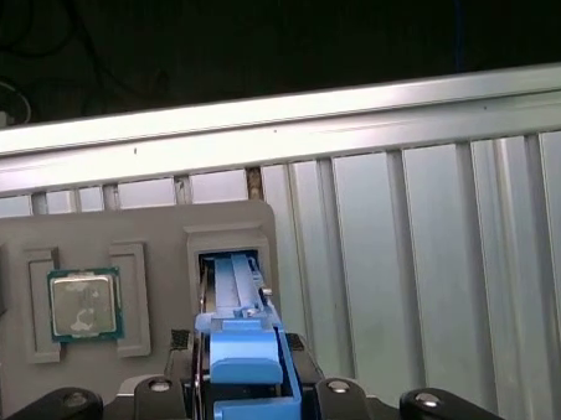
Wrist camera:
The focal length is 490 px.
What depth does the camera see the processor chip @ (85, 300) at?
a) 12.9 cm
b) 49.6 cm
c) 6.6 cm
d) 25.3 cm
d) 25.3 cm
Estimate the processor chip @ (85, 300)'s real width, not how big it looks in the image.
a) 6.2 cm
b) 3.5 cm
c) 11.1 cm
b) 3.5 cm
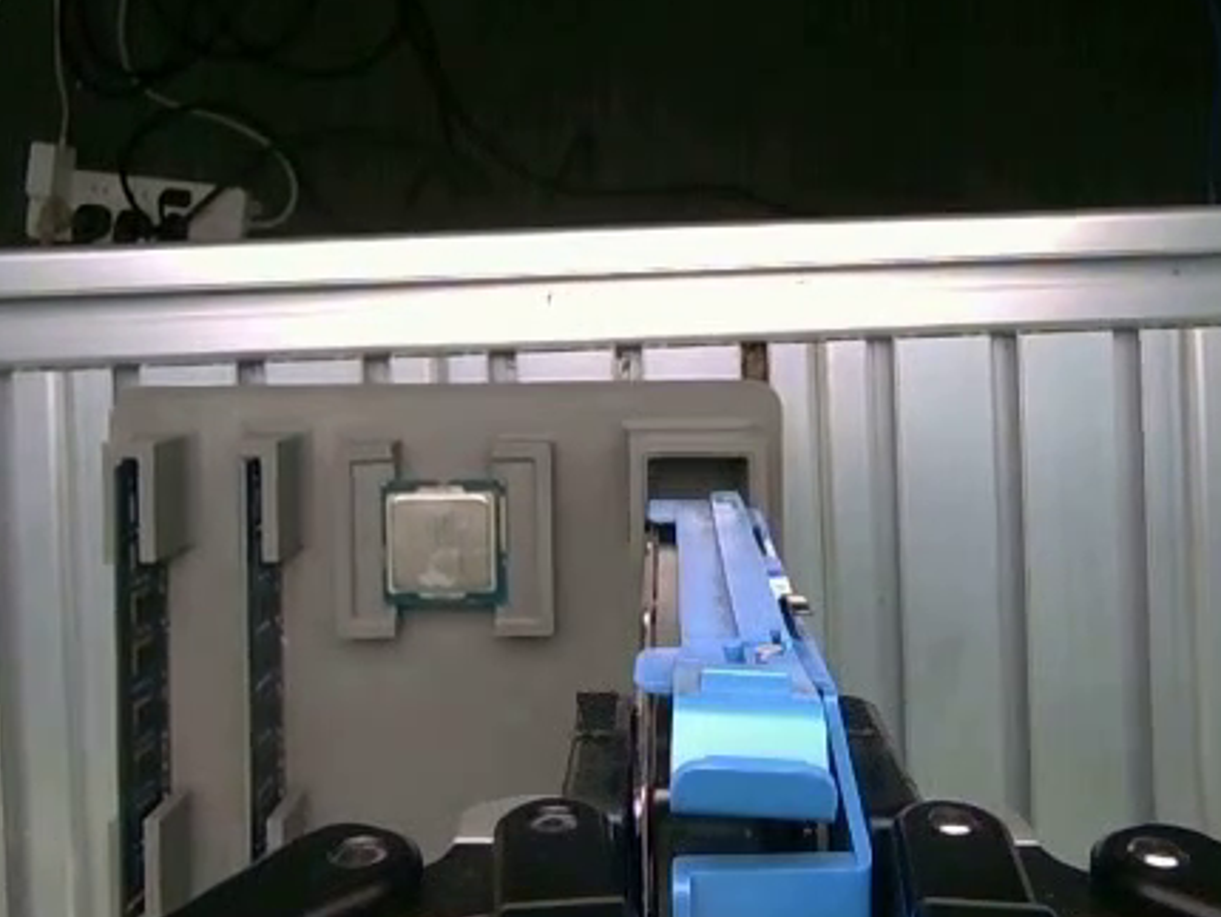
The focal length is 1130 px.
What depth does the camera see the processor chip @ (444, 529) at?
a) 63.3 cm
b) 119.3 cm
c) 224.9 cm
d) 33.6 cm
d) 33.6 cm
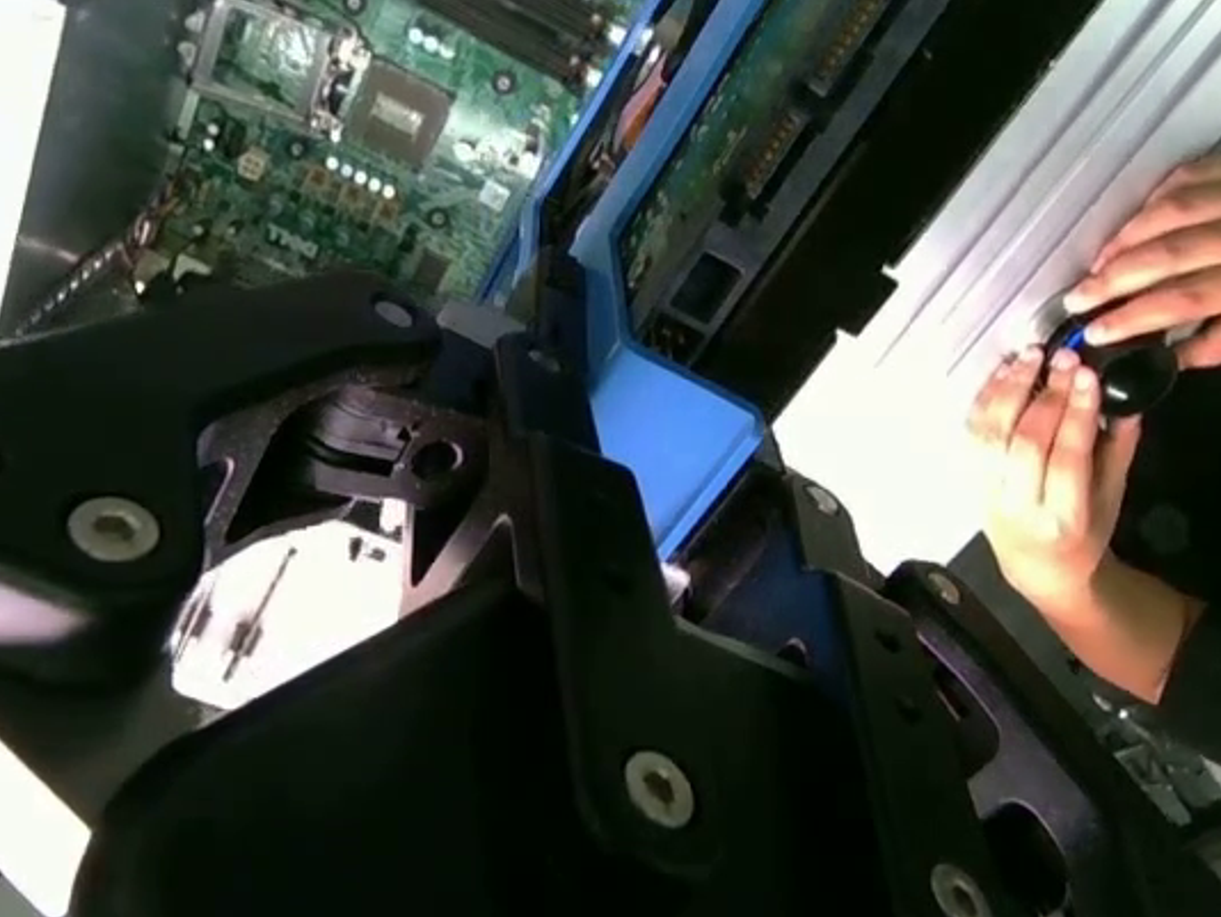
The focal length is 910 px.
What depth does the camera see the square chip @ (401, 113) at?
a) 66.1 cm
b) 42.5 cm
b) 42.5 cm
